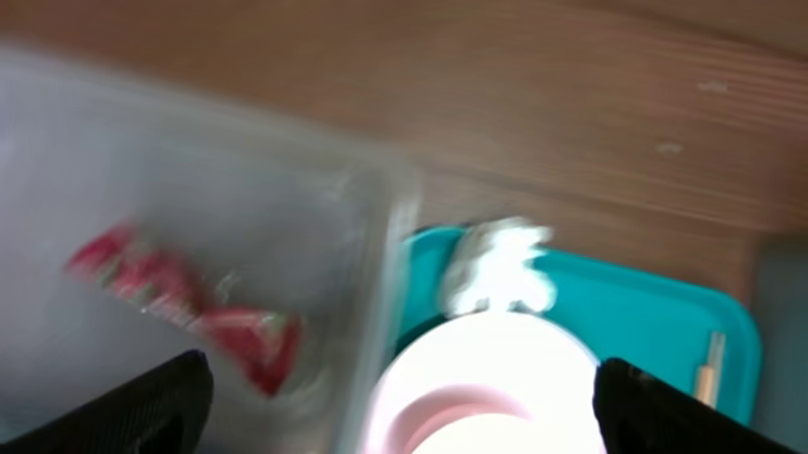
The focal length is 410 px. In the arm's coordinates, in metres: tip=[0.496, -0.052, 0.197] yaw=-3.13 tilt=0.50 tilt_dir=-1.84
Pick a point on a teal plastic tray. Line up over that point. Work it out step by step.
Teal plastic tray: pixel (644, 317)
Going straight down, the gripper lands at: (362, 280)
Gap right in the image ~ 0.223 m
Gap up in the image ~ -0.031 m
Image right, in the arm's axes = (cos(yaw), sin(yaw)) = (cos(-3.13), sin(-3.13)) = (-1.000, -0.012)
Image up, in the arm's axes = (-sin(yaw), cos(yaw)) = (0.012, -1.000)
Move = gap right * image right + gap up * image up = 0.223 * (-1.000, -0.012) + (-0.031) * (0.012, -1.000) = (-0.223, 0.028) m
Target = tip + move = (0.496, -0.052) + (-0.223, 0.028) = (0.273, -0.024) m
Distance to move = sqrt((-0.223)**2 + 0.028**2) = 0.225 m
Lined up before moving (within 0.02 m)? 0.225 >= 0.02, so no
